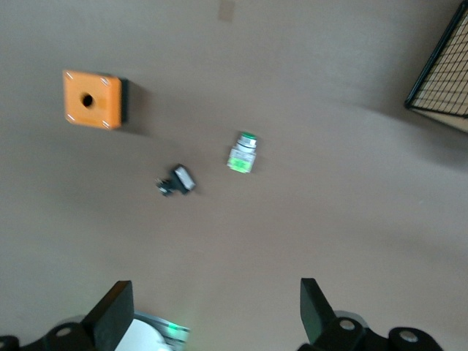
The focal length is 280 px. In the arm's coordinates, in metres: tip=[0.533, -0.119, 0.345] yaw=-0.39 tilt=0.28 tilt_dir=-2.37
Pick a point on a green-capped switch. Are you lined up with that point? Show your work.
Green-capped switch: pixel (243, 155)
Where the gripper would land: (252, 148)
Offset right in the picture ≈ -0.015 m
Offset up in the picture ≈ -0.011 m
Picture right, in the arm's axes = (cos(yaw), sin(yaw)) = (cos(-0.39), sin(-0.39)) = (0.925, -0.380)
Picture up, in the arm's axes = (-sin(yaw), cos(yaw)) = (0.380, 0.925)
Move = offset right × picture right + offset up × picture up = -0.015 × (0.925, -0.380) + (-0.011) × (0.380, 0.925) = (-0.018, -0.004) m
New position = tip + move = (0.533, -0.119) + (-0.018, -0.004) = (0.515, -0.123) m
Distance to move = √((-0.018)² + (-0.004)²) = 0.018 m
Lined up (within 0.02 m)? 0.018 < 0.02, so yes
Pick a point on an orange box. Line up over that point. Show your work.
Orange box: pixel (95, 102)
Where the gripper would land: (252, 148)
Offset right in the picture ≈ -0.237 m
Offset up in the picture ≈ 0.082 m
Picture right, in the arm's axes = (cos(yaw), sin(yaw)) = (cos(-0.39), sin(-0.39)) = (0.925, -0.380)
Picture up, in the arm's axes = (-sin(yaw), cos(yaw)) = (0.380, 0.925)
Move = offset right × picture right + offset up × picture up = -0.237 × (0.925, -0.380) + 0.082 × (0.380, 0.925) = (-0.188, 0.166) m
New position = tip + move = (0.533, -0.119) + (-0.188, 0.166) = (0.345, 0.047) m
Distance to move = √((-0.188)² + 0.166²) = 0.251 m
Lined up already (within 0.02 m)? 0.251 ≥ 0.02, so no
